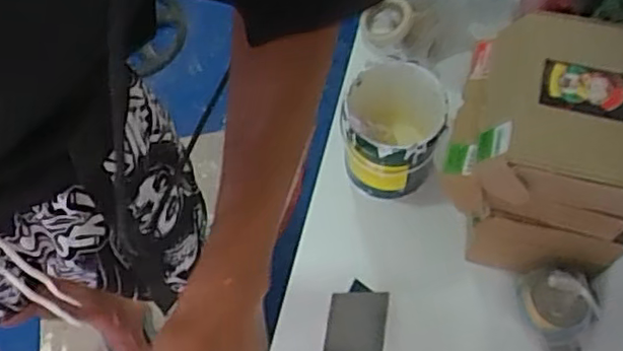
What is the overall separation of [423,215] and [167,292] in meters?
0.574

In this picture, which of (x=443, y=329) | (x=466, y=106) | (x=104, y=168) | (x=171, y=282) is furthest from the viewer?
(x=443, y=329)

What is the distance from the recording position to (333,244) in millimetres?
1200

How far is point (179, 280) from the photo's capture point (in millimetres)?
719

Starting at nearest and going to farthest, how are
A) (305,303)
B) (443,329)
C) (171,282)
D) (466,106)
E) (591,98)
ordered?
(171,282)
(591,98)
(466,106)
(443,329)
(305,303)

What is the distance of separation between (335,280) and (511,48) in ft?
1.658

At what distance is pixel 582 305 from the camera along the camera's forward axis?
0.950 m

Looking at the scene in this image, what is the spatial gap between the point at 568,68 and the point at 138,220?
612 millimetres

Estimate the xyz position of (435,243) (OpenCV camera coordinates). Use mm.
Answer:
(219, 121, 1128)

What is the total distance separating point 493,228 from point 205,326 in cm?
79.7

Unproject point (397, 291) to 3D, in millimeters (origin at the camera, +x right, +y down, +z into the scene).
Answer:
(152, 205, 1132)

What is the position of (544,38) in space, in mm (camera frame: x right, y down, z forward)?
(339, -200, 934)

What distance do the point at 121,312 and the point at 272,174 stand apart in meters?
0.910

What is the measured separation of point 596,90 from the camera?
2.828 feet

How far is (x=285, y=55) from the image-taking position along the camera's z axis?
1.398 feet

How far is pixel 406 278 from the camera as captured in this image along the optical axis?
1128mm

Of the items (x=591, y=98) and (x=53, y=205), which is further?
(x=591, y=98)

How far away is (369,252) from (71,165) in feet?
2.605

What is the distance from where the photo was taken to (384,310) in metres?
1.123

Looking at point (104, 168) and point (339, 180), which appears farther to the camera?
point (339, 180)

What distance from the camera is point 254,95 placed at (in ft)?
1.391

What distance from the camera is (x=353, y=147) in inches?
43.68

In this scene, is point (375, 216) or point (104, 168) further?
point (375, 216)
